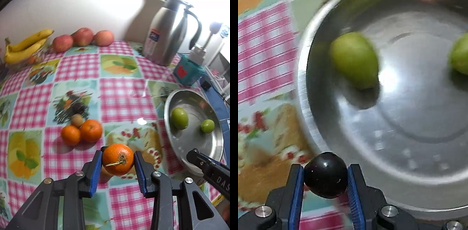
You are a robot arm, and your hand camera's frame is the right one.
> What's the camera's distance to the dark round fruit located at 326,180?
11.5 cm
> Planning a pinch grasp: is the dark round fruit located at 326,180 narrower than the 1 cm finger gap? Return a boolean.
False
